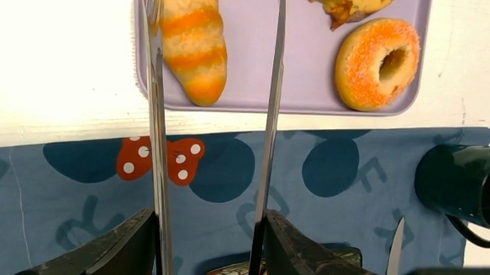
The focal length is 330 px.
Input: Which way — right or left — should the gripper move to back off from the placemat located at (x=34, y=201)?
Output: Right.
Input: Would the fingertips undershoot the placemat located at (x=34, y=201) if the gripper advanced 0.1 metres?
Output: No.
